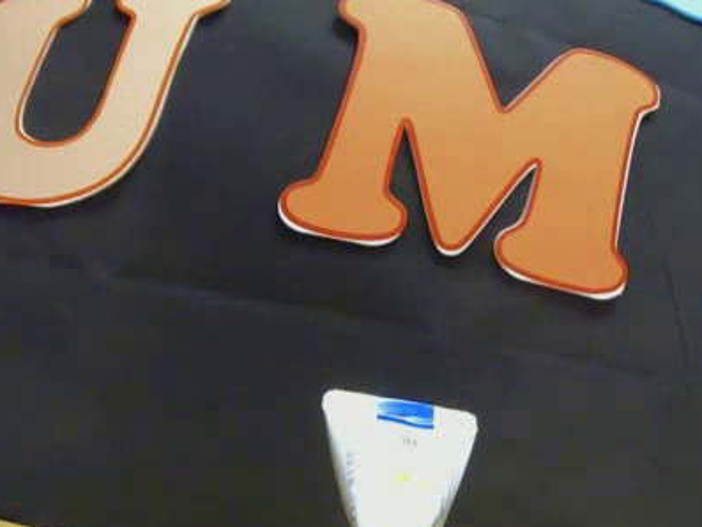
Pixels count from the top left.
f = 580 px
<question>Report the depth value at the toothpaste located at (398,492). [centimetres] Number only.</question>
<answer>14.1</answer>
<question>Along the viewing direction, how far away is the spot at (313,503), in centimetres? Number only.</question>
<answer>55.8</answer>
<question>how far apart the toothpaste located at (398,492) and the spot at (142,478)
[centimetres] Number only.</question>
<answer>50.5</answer>
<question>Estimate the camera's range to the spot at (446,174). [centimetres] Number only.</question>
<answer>61.2</answer>
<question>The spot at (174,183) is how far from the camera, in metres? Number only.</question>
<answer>0.585</answer>
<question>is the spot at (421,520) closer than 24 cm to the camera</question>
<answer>yes</answer>
